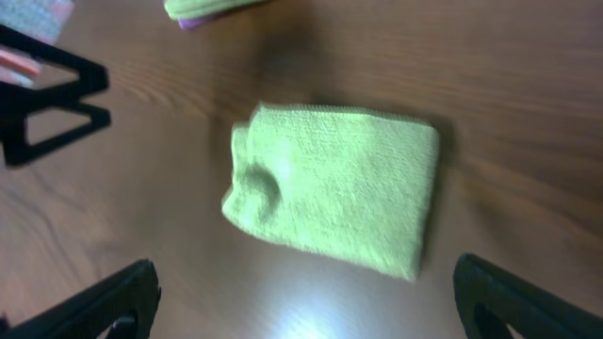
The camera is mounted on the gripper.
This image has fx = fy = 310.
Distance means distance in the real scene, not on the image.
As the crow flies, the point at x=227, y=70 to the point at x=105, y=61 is 30.7 centimetres.
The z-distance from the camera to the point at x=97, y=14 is 61.5 centimetres.
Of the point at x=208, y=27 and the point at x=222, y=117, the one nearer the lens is the point at x=222, y=117.
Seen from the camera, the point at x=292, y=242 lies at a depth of 22.4 centimetres.
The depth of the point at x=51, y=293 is 41.4 centimetres.
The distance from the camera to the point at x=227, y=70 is 37.7 centimetres.
